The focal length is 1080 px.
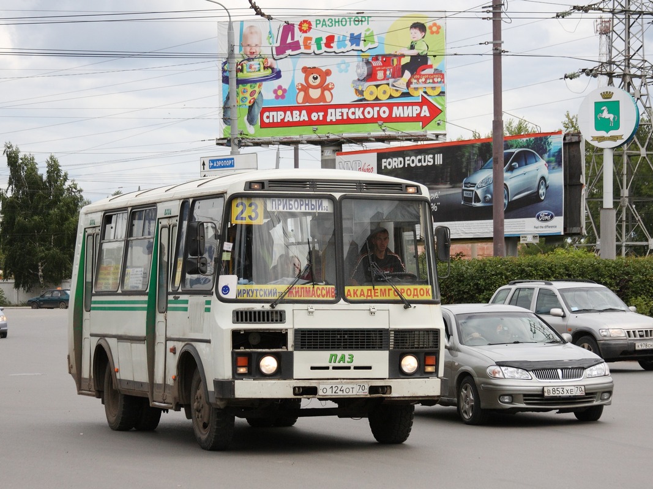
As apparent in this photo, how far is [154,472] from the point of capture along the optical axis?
9.50m

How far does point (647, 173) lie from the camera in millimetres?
74632

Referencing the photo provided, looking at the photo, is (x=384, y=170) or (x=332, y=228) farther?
(x=384, y=170)

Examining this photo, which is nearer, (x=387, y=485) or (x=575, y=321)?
(x=387, y=485)

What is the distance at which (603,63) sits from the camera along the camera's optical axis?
164ft

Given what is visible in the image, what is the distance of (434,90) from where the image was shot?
49.3 m

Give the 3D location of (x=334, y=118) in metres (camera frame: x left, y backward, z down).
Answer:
(-0.37, -50.41, -5.89)

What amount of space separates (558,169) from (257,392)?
1335 inches

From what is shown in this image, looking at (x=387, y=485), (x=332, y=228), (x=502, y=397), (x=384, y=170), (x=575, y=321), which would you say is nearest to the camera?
(x=387, y=485)

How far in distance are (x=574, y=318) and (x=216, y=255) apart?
12.5 m

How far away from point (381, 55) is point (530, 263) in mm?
22622

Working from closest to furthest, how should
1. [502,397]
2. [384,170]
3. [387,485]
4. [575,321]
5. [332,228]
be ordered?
[387,485]
[332,228]
[502,397]
[575,321]
[384,170]

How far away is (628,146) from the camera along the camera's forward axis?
2416 inches

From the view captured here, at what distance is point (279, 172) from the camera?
10.8 meters

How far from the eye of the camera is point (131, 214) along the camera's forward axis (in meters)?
13.2

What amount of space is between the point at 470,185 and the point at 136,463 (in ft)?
117

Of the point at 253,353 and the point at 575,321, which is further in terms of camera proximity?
the point at 575,321

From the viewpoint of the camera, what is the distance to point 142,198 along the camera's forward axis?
12.9 metres

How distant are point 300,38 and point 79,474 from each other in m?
43.5

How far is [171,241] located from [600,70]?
1662 inches

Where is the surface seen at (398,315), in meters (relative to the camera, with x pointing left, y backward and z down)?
(-0.70, -10.53, 0.69)

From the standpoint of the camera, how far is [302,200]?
1059cm

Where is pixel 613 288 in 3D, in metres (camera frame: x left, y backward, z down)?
(-7.53, -28.26, 1.15)
